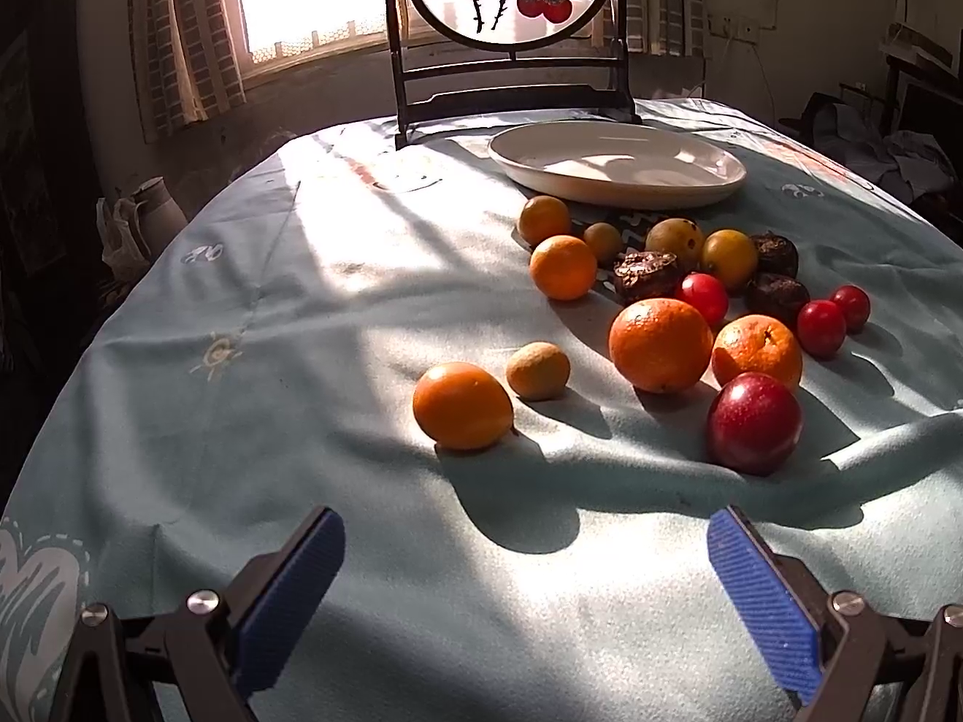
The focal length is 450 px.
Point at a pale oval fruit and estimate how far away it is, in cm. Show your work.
Position in the image: (538, 370)
Endpoints: (506, 371), (570, 371)
Apparent size = 570 - 506 = 64 px
Actual size ~ 2.8 cm
Depth = focal length * actual size / apparent size = 450 * 2.8 / 64 = 19.7 cm
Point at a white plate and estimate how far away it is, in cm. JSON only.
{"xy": [595, 163], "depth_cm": 43.6}
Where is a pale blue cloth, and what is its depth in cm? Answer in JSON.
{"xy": [526, 670], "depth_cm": 10.4}
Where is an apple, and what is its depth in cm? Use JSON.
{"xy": [753, 420], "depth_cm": 15.0}
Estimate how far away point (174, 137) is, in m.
0.909
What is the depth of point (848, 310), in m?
0.223
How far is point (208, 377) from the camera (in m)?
0.224
